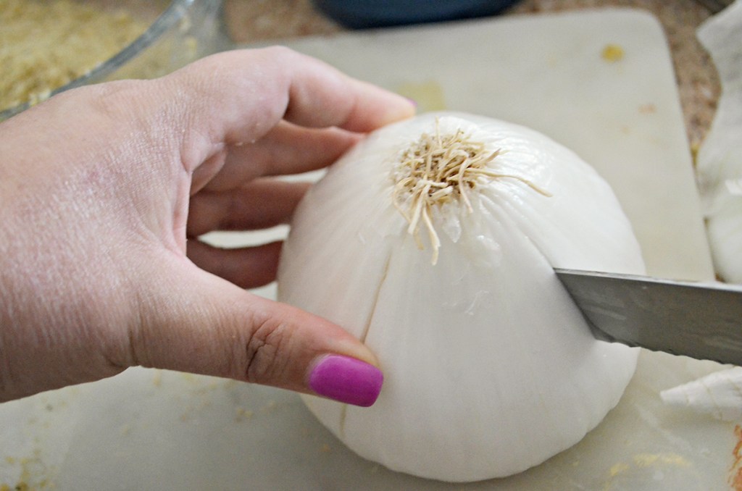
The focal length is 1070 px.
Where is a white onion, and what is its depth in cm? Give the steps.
Pixel: (465, 305)
Endpoints: (409, 122), (516, 471)
Apparent size = sqrt((516 - 409)^2 + (471 - 122)^2) = 365 px
Actual size ≈ 9.6 cm
Distance = focal length * actual size / apparent size = 1070 * 9.6 / 365 = 28.1 cm
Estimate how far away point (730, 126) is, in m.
0.371
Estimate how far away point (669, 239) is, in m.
0.354
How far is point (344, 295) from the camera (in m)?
0.283
